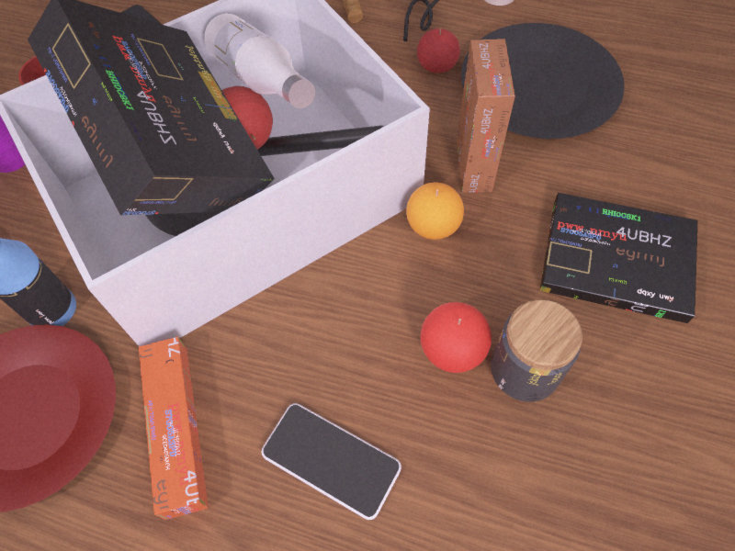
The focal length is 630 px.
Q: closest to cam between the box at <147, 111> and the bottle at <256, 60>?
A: box
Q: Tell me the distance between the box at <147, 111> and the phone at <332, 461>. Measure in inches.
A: 15.6
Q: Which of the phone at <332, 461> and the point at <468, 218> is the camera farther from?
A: point at <468, 218>
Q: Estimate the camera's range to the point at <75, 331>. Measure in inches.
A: 29.4
